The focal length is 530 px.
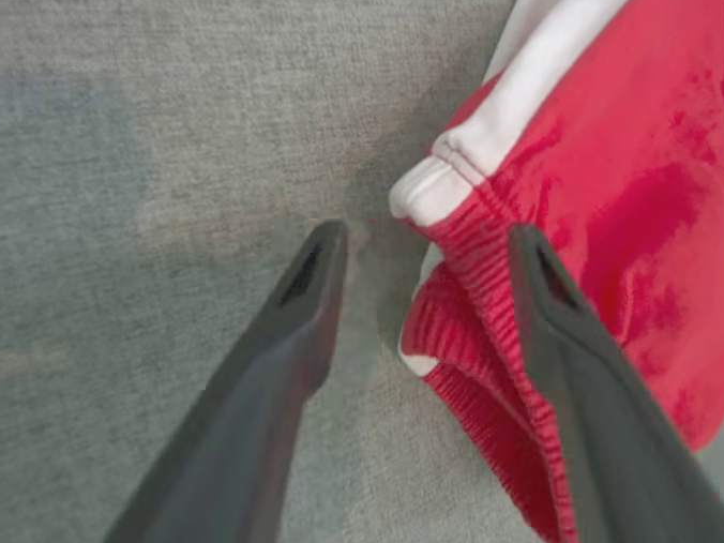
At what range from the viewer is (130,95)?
0.352 ft

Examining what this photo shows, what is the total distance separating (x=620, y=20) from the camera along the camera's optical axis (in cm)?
16.3

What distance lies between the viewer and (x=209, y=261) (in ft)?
0.394

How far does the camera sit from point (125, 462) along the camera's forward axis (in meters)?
0.117

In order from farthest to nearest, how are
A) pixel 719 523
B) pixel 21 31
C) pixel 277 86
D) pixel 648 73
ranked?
pixel 648 73
pixel 277 86
pixel 21 31
pixel 719 523

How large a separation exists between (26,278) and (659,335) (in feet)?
0.582

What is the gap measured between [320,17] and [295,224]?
0.053m

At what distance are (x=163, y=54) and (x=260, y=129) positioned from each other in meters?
0.026

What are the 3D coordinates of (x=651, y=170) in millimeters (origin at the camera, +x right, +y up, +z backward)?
(107, 37, -181)

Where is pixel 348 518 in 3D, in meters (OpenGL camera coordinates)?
(-0.003, -0.067, -0.151)

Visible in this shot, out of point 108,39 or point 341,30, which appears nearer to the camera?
point 108,39

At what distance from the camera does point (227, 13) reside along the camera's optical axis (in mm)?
115

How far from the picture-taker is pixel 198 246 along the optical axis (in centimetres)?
11.8

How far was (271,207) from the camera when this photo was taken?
4.94 inches

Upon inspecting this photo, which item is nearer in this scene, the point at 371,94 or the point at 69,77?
the point at 69,77

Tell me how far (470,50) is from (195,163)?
91 millimetres

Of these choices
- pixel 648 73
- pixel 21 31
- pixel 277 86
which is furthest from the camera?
pixel 648 73

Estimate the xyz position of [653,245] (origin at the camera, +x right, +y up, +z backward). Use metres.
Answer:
(0.102, 0.009, -0.174)

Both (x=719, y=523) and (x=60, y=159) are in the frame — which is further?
(x=60, y=159)

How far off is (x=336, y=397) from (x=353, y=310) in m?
0.023

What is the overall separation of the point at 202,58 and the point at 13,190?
4.5 cm

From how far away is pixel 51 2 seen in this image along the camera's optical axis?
98 millimetres

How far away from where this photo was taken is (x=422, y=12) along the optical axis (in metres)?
0.142
